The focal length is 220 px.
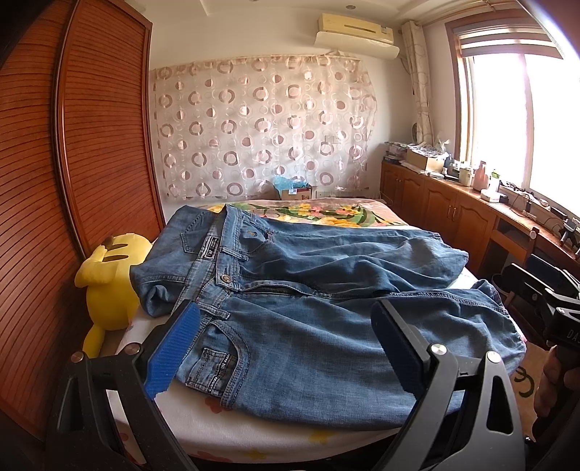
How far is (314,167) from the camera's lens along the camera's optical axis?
2.136 metres

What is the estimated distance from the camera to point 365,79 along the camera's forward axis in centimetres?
173.2

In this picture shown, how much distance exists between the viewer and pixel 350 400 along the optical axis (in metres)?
0.186

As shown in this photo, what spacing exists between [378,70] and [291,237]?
238.0 centimetres

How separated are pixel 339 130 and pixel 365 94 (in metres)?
0.528

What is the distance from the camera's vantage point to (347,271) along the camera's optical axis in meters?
0.359

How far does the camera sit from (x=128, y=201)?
2.919ft

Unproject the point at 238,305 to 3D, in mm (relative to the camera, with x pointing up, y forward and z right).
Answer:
(-89, 311, -67)

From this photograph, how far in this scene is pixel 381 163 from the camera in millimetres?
2144

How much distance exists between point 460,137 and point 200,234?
2177 millimetres

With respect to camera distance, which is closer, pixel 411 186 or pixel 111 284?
pixel 111 284

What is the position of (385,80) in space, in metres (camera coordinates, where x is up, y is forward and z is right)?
(1.733, 1.736, 1.066)

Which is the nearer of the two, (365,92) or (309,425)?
(309,425)

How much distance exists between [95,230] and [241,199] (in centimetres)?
163.5

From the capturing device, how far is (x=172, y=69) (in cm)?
149.3

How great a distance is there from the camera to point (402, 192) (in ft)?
6.197

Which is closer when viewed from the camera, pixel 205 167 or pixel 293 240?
pixel 293 240
